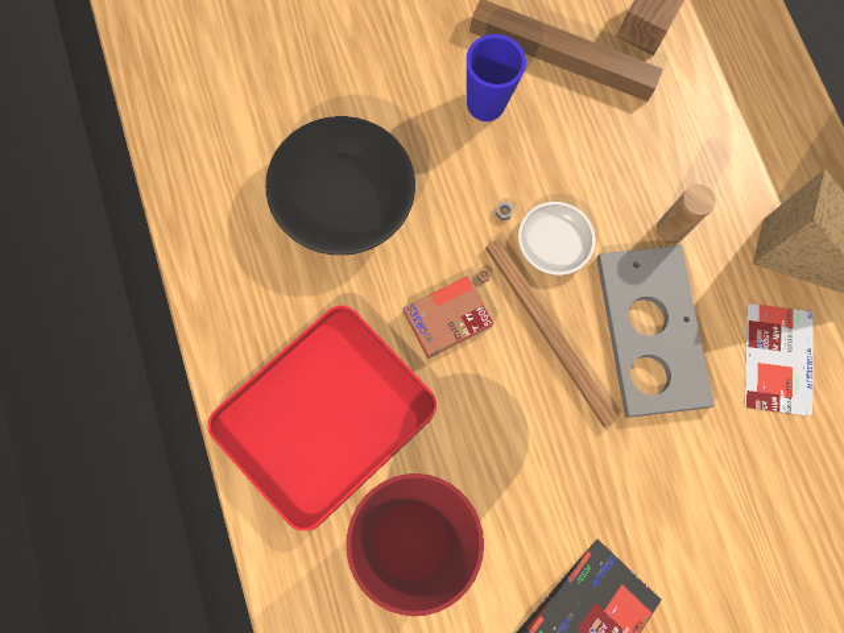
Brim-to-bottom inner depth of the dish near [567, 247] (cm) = 0.9 cm
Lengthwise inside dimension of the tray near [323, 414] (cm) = 13.9 cm
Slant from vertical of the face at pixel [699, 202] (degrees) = 90°
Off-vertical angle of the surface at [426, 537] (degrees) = 90°
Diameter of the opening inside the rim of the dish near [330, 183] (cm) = 11.5 cm
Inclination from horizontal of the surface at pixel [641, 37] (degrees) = 90°
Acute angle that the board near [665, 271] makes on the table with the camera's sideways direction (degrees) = 83°
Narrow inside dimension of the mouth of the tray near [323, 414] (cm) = 11.1 cm
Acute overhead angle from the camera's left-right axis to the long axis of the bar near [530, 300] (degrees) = 58°
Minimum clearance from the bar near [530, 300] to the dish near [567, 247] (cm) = 0.9 cm
